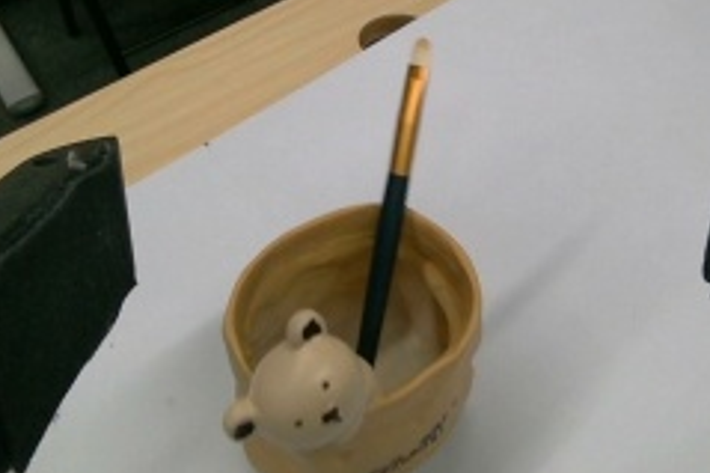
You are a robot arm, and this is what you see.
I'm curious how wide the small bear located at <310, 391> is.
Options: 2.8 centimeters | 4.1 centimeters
2.8 centimeters
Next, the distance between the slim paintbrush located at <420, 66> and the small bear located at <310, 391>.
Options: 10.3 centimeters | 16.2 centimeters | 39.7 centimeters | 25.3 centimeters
10.3 centimeters
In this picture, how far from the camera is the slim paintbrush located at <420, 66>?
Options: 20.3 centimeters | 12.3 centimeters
20.3 centimeters
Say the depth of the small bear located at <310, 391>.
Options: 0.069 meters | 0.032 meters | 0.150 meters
0.150 meters
